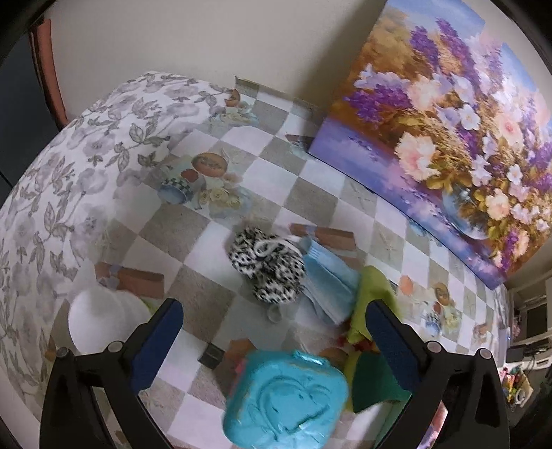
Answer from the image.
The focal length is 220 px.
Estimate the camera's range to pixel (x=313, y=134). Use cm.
35.9 cm.
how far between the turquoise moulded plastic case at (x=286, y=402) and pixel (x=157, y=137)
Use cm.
37.3 cm.
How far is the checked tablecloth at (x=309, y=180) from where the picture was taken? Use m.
0.315 m.
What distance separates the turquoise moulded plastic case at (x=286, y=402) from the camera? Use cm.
10.7 cm.
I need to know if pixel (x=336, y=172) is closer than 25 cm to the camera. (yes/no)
No.
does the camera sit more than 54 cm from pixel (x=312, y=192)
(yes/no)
No.
